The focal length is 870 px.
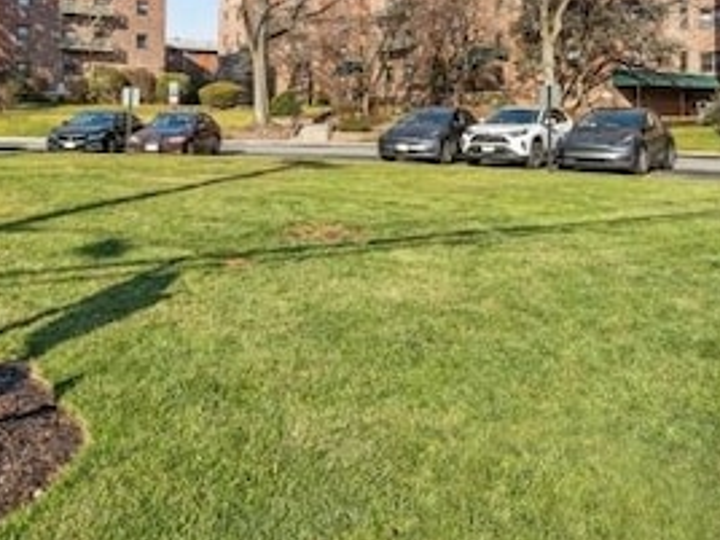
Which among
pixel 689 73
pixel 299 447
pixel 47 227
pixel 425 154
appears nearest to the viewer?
pixel 299 447

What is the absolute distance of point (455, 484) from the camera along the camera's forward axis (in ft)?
12.2

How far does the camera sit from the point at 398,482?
12.2ft

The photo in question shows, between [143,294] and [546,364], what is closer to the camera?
[546,364]

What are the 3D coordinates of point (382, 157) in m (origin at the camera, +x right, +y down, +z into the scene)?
(0.60, -3.11, 23.43)

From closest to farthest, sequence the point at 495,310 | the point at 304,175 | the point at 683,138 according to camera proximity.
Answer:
the point at 495,310, the point at 304,175, the point at 683,138

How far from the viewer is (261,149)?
30180mm

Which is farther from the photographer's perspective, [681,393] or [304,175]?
[304,175]

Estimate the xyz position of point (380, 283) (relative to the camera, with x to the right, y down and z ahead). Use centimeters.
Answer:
(15, 8, 681)

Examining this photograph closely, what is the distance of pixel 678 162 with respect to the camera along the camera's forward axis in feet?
80.3

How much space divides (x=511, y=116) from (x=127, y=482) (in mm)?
21733

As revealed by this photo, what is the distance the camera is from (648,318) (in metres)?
6.15

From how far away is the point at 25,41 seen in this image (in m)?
61.9

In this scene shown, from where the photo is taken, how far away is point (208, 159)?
66.2 ft

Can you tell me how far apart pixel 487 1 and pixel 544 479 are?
165 feet

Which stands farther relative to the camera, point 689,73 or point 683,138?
point 689,73

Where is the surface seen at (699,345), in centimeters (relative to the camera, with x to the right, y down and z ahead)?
(212, 44, 565)

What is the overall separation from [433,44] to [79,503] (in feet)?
160

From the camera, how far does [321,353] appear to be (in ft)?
16.9

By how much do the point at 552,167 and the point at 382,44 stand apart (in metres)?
32.2

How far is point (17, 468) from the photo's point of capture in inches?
145

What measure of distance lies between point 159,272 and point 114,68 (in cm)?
5711

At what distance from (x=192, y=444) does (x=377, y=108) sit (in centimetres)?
4829
